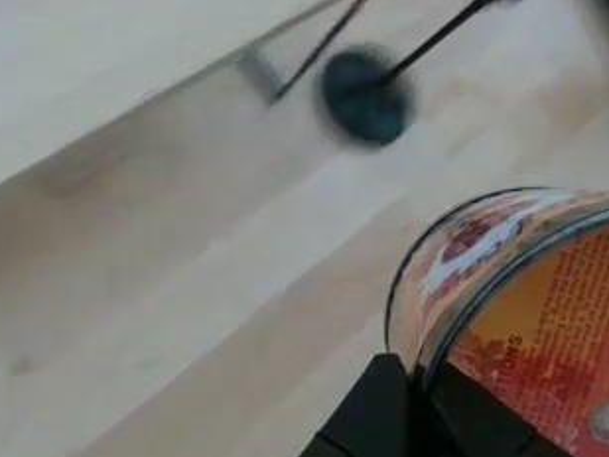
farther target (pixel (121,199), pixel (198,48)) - Pixel (121,199)
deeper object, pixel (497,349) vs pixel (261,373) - Pixel (261,373)
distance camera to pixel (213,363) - 354 mm
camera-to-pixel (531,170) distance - 478 mm
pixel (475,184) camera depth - 454 mm
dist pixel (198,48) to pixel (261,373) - 197 mm
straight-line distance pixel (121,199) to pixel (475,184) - 244 mm
